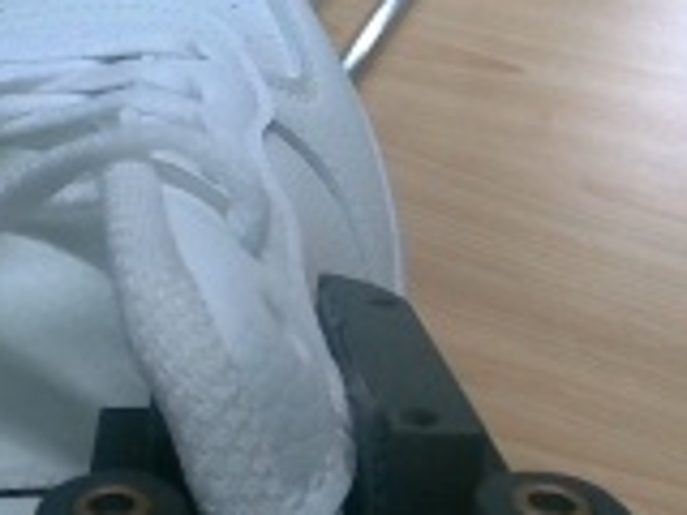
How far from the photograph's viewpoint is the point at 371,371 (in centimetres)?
8.7

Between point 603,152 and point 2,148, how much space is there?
25.2 centimetres

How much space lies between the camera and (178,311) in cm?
8.0

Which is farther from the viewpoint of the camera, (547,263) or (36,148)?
(547,263)

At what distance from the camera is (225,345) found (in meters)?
0.081

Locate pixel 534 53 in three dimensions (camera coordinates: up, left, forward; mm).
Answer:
(76, -70, 369)

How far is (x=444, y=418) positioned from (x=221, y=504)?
2.0 centimetres

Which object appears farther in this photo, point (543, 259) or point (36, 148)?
point (543, 259)

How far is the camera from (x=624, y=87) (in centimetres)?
35.3

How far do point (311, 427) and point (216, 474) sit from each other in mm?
11

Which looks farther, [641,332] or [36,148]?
[641,332]

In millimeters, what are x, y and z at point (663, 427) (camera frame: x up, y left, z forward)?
(-44, -81, 254)

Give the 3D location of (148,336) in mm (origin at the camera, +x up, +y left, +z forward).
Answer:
(-7, 17, 79)

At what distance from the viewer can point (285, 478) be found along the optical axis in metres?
0.077

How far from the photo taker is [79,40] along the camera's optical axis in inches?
5.60

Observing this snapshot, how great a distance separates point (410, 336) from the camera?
95 mm

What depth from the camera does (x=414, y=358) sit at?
90mm

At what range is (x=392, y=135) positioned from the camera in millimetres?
334

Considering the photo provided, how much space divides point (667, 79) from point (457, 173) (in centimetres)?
9.2

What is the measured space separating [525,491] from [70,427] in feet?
0.160

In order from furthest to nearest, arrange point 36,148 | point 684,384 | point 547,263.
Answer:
1. point 547,263
2. point 684,384
3. point 36,148

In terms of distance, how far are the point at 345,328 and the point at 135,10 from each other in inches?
3.48

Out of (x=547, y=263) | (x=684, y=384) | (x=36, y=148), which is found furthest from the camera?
(x=547, y=263)
